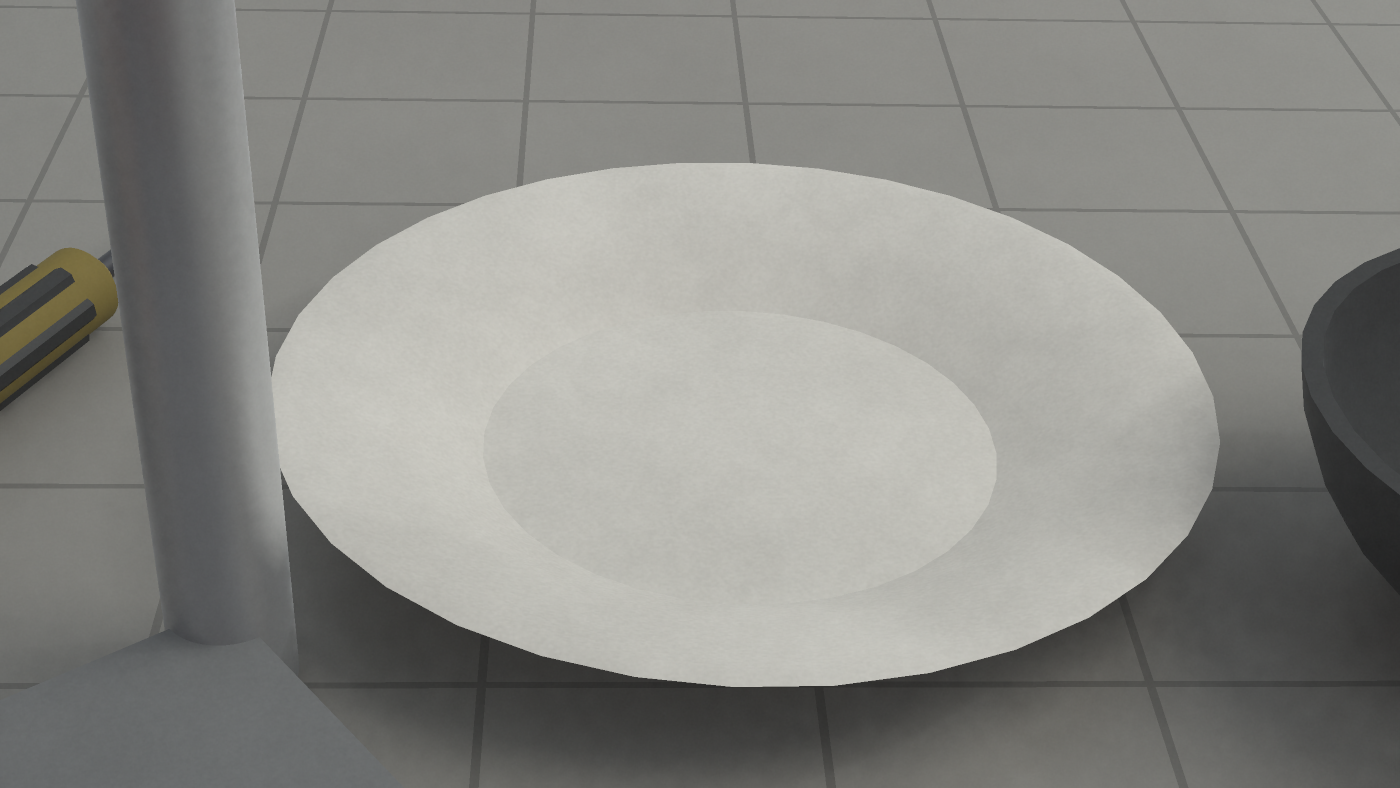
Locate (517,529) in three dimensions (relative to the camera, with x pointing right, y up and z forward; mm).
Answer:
(-26, -20, 306)

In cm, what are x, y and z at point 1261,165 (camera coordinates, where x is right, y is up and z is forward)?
(11.2, 4.6, 42.2)

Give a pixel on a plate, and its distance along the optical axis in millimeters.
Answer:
(743,424), 331 millimeters

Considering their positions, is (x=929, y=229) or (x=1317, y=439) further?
(x=929, y=229)

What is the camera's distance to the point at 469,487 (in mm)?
311

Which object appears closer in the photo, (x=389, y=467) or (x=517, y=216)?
(x=389, y=467)

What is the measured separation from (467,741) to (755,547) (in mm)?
54

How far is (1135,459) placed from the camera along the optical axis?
0.31 metres

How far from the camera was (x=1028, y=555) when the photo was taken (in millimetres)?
293

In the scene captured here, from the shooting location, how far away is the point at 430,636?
292 millimetres

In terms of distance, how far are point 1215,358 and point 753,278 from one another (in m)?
0.08

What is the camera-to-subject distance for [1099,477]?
30.9cm

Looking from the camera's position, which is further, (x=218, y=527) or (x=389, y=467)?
(x=389, y=467)

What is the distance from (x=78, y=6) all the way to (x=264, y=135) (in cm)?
19.3

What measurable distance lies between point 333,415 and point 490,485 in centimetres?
2.5

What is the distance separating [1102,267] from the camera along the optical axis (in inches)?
13.85

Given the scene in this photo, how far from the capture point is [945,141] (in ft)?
1.40

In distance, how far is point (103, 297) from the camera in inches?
13.72
